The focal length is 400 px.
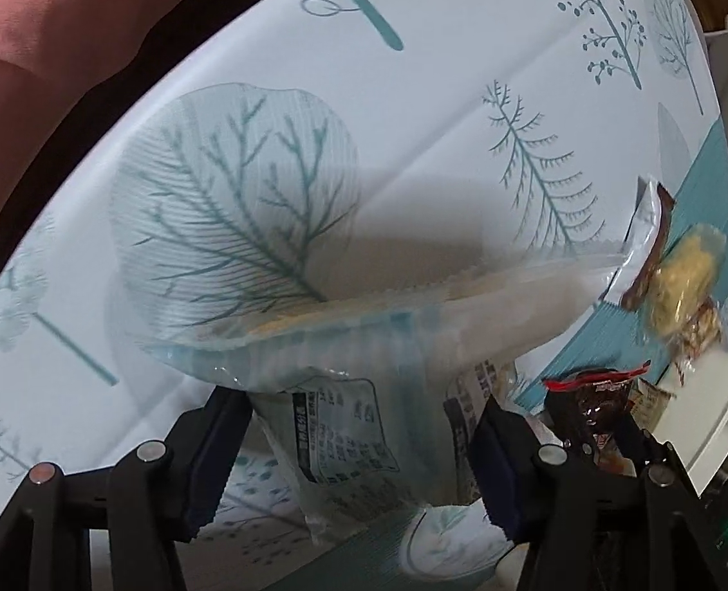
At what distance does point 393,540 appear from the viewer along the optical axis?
0.227m

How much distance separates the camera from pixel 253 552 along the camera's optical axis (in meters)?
0.190

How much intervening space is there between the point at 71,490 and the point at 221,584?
0.655 ft

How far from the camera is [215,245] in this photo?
0.422 ft

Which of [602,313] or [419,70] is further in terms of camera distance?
[602,313]

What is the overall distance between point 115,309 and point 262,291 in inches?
2.18

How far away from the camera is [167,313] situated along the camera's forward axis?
0.130m

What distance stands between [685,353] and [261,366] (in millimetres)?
369

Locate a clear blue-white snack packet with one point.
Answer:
(350,387)

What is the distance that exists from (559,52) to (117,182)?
0.652ft

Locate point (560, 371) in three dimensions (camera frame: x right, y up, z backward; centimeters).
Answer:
(12.2, -4.8, -22.3)

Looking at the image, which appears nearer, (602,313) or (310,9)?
(310,9)

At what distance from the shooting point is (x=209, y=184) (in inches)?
4.75

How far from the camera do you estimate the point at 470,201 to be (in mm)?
158

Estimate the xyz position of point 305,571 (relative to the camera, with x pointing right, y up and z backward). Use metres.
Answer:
(-0.036, -0.181, -0.212)

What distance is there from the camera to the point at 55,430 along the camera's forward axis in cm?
12.6

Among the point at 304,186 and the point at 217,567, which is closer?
the point at 304,186

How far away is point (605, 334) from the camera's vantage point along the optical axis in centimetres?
23.1
